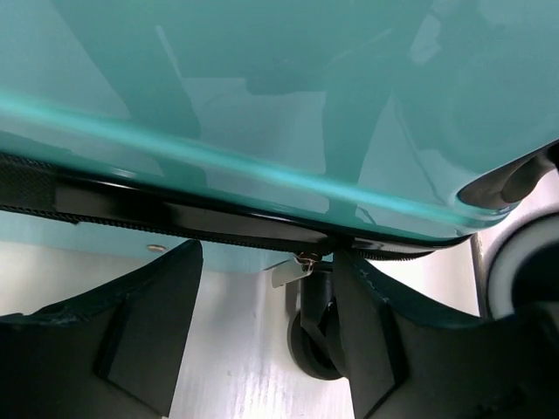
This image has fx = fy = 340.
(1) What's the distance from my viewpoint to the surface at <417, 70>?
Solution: approximately 2.7 inches
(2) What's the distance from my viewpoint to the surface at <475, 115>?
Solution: approximately 3.1 inches
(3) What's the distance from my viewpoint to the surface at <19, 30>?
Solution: approximately 2.4 inches
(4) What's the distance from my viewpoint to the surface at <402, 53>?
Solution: approximately 2.6 inches
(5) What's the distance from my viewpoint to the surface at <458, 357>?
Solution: approximately 1.9 inches
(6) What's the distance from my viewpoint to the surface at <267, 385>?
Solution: approximately 8.8 inches
